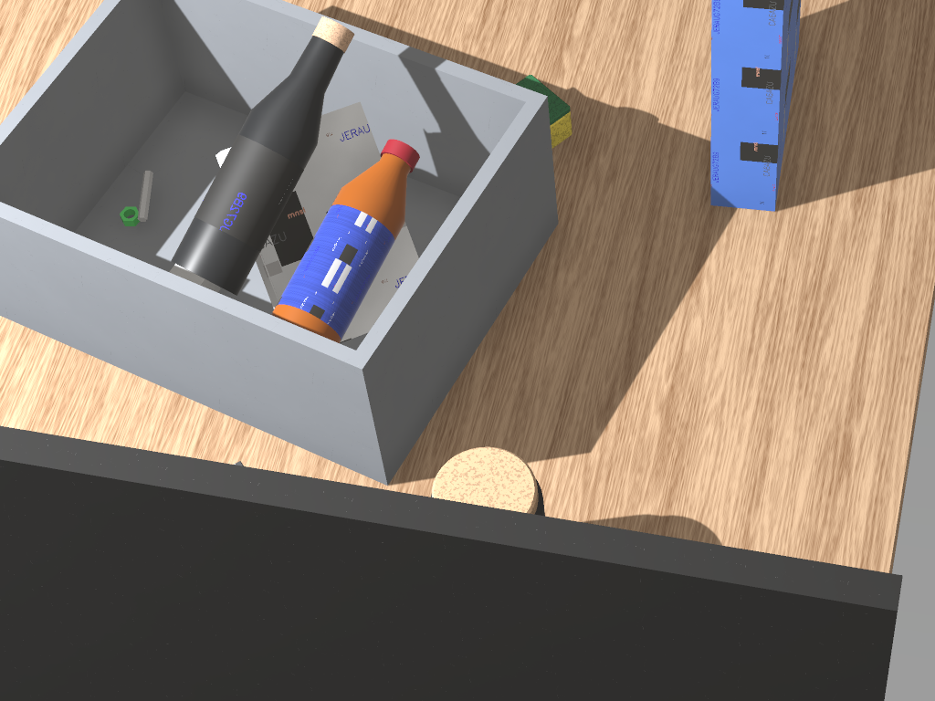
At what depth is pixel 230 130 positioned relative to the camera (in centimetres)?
208.8

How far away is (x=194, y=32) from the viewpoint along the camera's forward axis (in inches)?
79.95

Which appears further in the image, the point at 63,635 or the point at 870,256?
the point at 870,256

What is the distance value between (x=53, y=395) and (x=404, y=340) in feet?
1.143

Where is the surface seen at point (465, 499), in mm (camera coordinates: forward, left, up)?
(1685, 2, -111)

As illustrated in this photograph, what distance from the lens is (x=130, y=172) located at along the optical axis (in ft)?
6.788

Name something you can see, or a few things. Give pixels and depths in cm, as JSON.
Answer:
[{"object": "nut", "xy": [128, 213], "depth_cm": 203.7}]

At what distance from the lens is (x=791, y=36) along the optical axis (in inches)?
76.34

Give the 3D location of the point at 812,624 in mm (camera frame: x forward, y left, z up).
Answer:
(1129, -171, -136)

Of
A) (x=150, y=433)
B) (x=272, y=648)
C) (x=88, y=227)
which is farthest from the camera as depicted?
(x=88, y=227)

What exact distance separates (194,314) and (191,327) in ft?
0.080

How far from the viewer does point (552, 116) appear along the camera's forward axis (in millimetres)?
2017

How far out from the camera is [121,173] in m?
2.069

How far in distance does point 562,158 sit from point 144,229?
0.379m

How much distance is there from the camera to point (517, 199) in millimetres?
1883

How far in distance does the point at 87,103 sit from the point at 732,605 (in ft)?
3.348

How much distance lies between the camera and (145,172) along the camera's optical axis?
2046 millimetres

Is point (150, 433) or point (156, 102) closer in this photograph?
point (150, 433)
